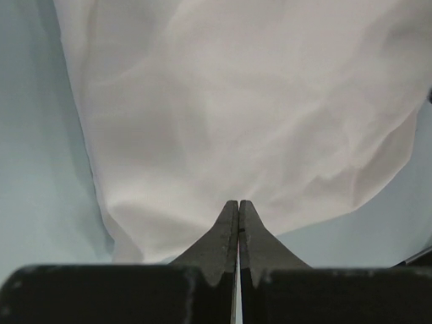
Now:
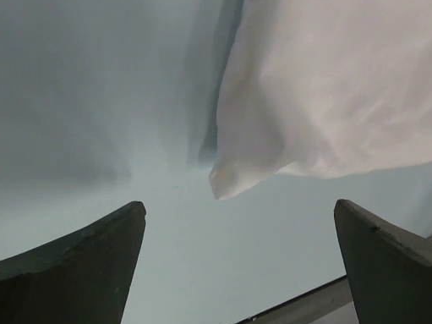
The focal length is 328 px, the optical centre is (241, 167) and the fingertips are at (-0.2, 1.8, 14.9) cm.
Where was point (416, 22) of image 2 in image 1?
[269, 118]
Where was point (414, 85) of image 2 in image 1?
[291, 162]
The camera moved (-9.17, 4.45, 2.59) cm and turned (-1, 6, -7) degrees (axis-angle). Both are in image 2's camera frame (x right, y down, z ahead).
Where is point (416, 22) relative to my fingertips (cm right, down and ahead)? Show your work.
In image 1: (269, 118)
Lens distortion: small
Without the rotation = (269, 118) rotated by (1, -6, 7) degrees = (241, 114)
Parallax in x = 241 - 416 = -175 px
Pixels from centre = 241 - 241 = 0 px
Depth = (focal length * move right - pixels from centre * move ahead) / parallax = (328 * (-9.17) - 0 * 2.59) / (-175) = (-3007.76 - 0) / (-175) = -3007.76 / (-175) = 17.2 cm
Right of the camera: about 9.3 cm
Down from the camera: about -7.7 cm
From the fingertips = (right, down, depth) - fingertips = (9.3, -7.7, 17.2) - (-0.2, 1.8, 14.9) = (9.5, -9.5, 2.3) cm
If I closed now, would that point be between the fingertips? no
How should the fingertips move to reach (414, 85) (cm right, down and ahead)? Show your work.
In image 1: (291, 162)
Lens distortion: small
Without the rotation = (291, 162) rotated by (1, -6, 7) degrees = (257, 160)
Parallax in x = 257 - 414 = -157 px
Pixels from centre = 257 - 241 = 16 px
Depth = (focal length * move right - pixels from centre * move ahead) / parallax = (328 * (-9.17) - 16 * 2.59) / (-157) = (-3007.76 - 41.44) / (-157) = -3049.2 / (-157) = 19.4 cm
Right of the camera: about 10.4 cm
Down from the camera: about -4.9 cm
From the fingertips = (right, down, depth) - fingertips = (10.4, -4.9, 19.4) - (-0.2, 1.8, 14.9) = (10.6, -6.7, 4.5) cm
If I closed now, would that point be between the fingertips? no
